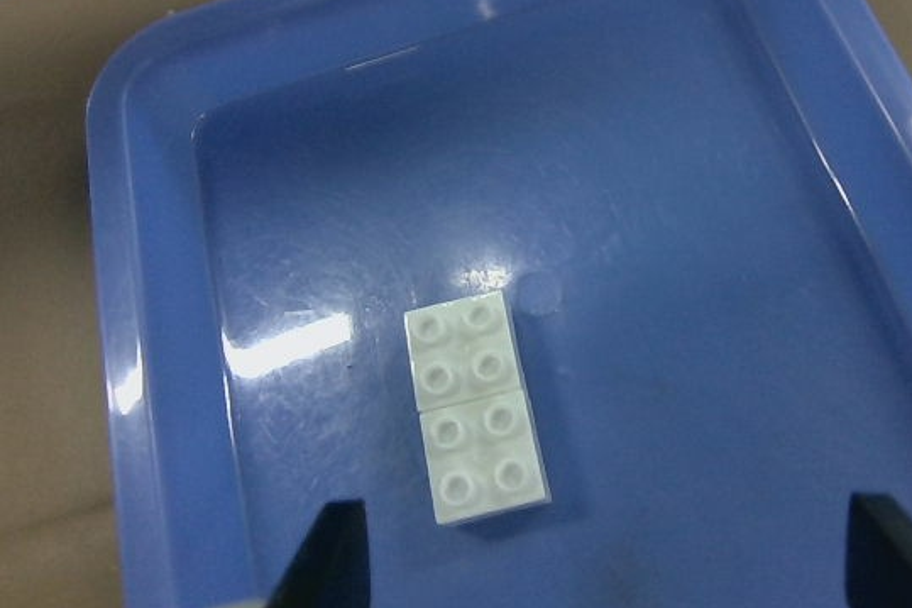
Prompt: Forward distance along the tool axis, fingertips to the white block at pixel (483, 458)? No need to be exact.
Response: Roughly 6 cm.

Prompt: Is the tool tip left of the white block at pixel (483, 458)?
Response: No.

